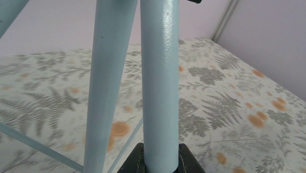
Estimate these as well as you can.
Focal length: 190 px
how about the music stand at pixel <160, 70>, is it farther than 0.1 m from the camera No.
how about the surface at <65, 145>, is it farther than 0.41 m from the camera No.
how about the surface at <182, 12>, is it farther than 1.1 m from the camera No.
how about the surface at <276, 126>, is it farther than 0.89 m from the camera No.
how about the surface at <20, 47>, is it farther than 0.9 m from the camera No.
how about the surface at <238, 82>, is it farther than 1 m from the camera No.
